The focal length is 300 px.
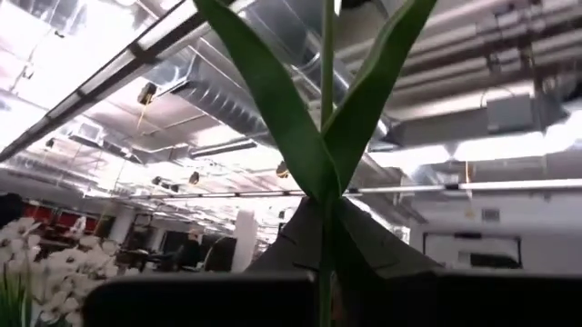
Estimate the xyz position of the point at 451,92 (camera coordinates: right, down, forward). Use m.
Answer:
(1.485, -0.632, 2.687)

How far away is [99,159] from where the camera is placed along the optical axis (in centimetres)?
488.8

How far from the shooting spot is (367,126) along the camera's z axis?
0.108 m

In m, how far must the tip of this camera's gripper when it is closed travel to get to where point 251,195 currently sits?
4.884

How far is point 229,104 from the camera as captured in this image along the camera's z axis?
10.310 feet

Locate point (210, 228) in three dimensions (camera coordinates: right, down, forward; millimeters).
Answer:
(-1352, 1146, 4944)

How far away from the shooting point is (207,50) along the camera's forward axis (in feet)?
9.007

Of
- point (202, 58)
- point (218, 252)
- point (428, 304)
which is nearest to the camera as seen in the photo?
point (428, 304)

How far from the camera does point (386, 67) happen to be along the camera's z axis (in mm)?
106

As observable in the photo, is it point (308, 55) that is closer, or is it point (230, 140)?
point (308, 55)

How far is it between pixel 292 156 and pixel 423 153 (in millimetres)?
3319

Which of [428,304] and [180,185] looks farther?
[180,185]

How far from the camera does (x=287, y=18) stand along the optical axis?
184.0 cm

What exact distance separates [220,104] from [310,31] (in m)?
1.483

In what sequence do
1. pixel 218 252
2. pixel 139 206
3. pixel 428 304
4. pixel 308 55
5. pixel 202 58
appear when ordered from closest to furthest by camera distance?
pixel 428 304 < pixel 308 55 < pixel 202 58 < pixel 218 252 < pixel 139 206

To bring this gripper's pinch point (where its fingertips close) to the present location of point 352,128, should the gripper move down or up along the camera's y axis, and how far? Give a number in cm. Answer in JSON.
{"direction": "up", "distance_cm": 3.0}

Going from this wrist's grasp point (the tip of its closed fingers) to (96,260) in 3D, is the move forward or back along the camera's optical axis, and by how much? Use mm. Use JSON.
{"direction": "forward", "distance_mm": 272}

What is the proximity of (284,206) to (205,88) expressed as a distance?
8.299 feet

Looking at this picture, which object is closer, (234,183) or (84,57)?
(84,57)

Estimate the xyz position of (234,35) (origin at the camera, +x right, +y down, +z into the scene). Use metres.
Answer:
(-0.020, -0.044, 0.102)

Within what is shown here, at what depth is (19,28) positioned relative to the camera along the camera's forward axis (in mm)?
3086

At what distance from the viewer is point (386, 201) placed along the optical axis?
4.704 meters

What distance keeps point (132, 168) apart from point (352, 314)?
560.8 cm

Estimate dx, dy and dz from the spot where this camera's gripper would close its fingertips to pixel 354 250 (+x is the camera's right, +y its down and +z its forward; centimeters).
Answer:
(0.4, 0.2, -4.2)

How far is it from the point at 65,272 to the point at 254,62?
40.0 centimetres

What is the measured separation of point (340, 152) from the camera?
10.4 cm

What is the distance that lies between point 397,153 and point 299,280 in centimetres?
335.2
